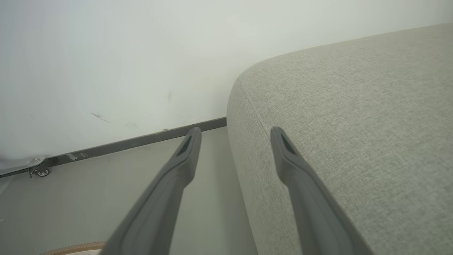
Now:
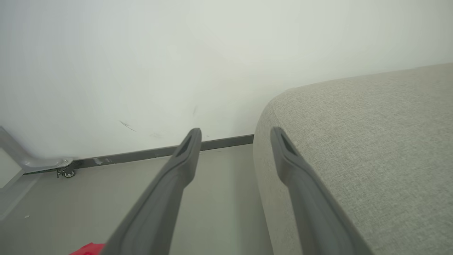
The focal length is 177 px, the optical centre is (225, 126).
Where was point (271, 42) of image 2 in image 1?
[239, 19]
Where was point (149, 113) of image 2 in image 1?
[120, 101]
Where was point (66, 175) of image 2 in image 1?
[39, 174]
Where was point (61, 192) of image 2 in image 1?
[36, 192]
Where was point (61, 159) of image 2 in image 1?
[33, 158]
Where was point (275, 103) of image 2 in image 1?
[241, 77]
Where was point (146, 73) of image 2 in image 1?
[111, 58]
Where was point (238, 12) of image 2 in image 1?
out of view
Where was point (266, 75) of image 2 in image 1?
[237, 54]
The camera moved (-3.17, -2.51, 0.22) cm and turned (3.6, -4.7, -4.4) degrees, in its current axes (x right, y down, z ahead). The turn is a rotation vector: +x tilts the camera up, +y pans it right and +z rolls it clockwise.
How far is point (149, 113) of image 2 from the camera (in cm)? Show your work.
Match in image 1: (120, 101)
Lens distortion: small
Without the rotation = (120, 101) rotated by (-3.6, 4.7, 4.4) degrees = (141, 106)
Disparity in x = 141 - 149 = -8 px, too small to triangulate
Depth ≈ 64.2 cm
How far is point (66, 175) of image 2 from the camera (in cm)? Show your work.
Match in image 1: (39, 174)
Lens distortion: too large to triangulate
Depth ≈ 72.2 cm
